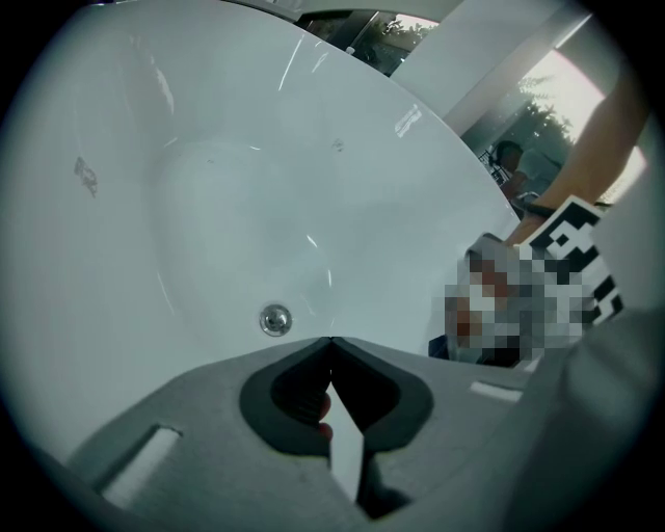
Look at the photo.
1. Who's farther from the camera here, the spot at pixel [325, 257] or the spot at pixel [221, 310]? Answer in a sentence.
Comparing the spot at pixel [325, 257] with the spot at pixel [221, 310], the object at greater depth is the spot at pixel [325, 257].
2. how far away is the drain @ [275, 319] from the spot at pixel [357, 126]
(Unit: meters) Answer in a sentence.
As the crow flies, the spot at pixel [357, 126] to the drain @ [275, 319] is 0.501 m.
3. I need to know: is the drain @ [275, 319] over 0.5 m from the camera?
no
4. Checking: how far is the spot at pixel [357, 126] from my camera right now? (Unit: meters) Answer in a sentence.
Looking through the camera, the spot at pixel [357, 126] is about 0.311 m away.
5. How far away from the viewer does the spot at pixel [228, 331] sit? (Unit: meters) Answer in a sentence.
The distance from the camera to the spot at pixel [228, 331] comes out to 0.276 m.
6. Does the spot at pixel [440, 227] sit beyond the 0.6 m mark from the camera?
no
